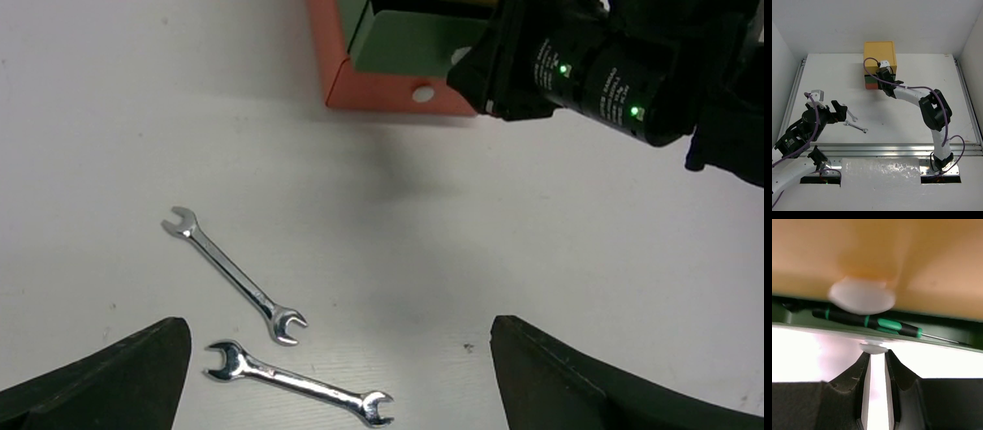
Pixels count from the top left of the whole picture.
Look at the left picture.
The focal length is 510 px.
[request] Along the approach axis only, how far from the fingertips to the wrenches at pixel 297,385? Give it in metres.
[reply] 0.102 metres
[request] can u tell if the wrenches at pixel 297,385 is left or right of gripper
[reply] Left
